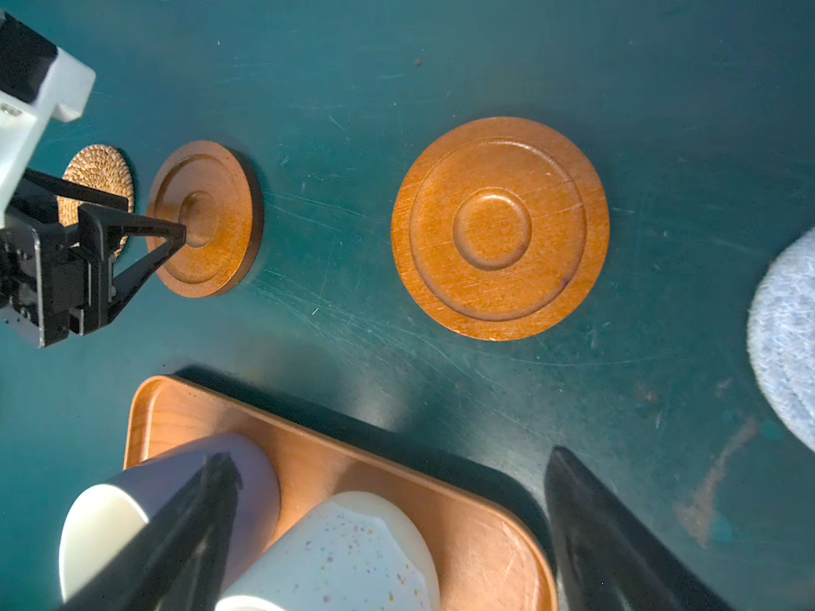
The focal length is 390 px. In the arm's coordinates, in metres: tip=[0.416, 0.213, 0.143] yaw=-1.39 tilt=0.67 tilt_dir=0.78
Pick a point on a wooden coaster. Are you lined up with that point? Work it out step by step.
Wooden coaster: at (499, 226)
Where the gripper would land, going straight down: (474, 365)
Error right in the picture ≈ 0.017 m
Error up in the picture ≈ 0.071 m
Picture right, in the arm's axes = (cos(yaw), sin(yaw)) = (cos(-1.39), sin(-1.39)) = (0.180, -0.984)
Picture up, in the arm's axes = (-sin(yaw), cos(yaw)) = (0.984, 0.180)
Move = error right × picture right + error up × picture up = 0.017 × (0.180, -0.984) + 0.071 × (0.984, 0.180) = (0.073, -0.004) m
Target = tip + move = (0.416, 0.213) + (0.073, -0.004) = (0.489, 0.209) m
Length of the move = √(0.073² + (-0.004)²) = 0.073 m
Lined up (within 0.02 m)? 0.073 ≥ 0.02, so no
